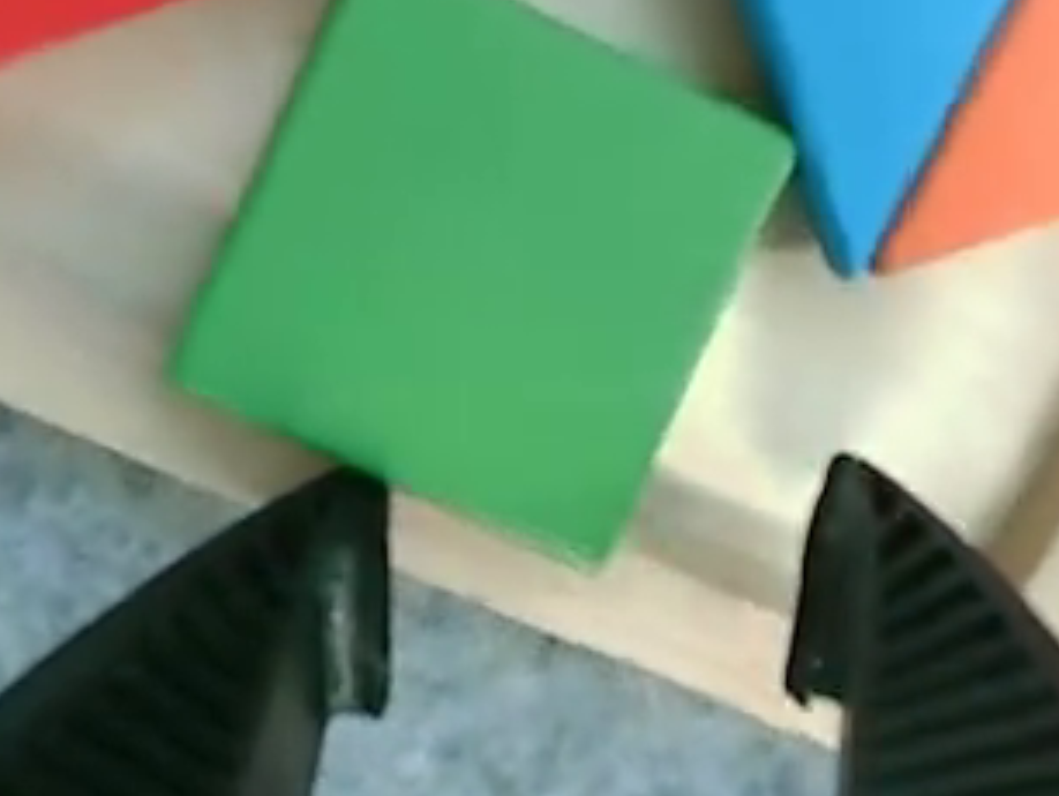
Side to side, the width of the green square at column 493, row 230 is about 3.5 centimetres.
